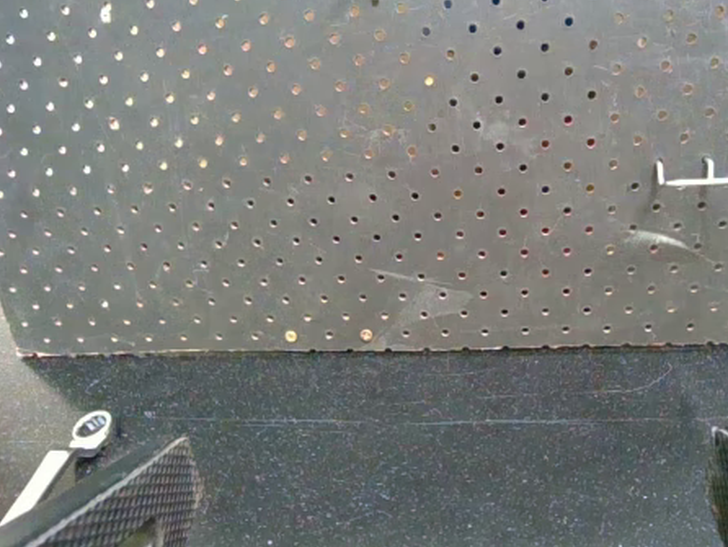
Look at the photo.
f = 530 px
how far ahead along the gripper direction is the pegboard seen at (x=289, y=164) Around 9.4 in
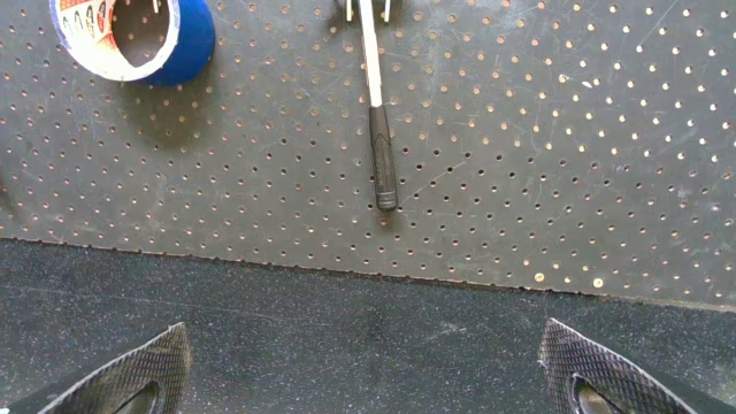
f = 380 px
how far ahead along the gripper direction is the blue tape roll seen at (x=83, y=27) Around 8.8 in
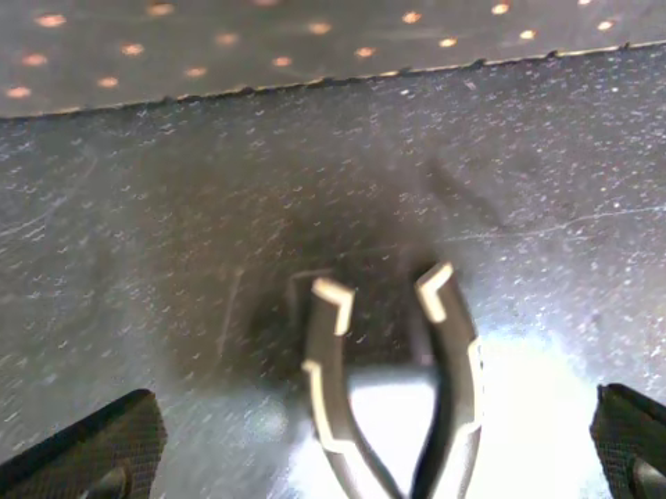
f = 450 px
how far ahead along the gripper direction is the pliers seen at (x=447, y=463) Around 1.0 in
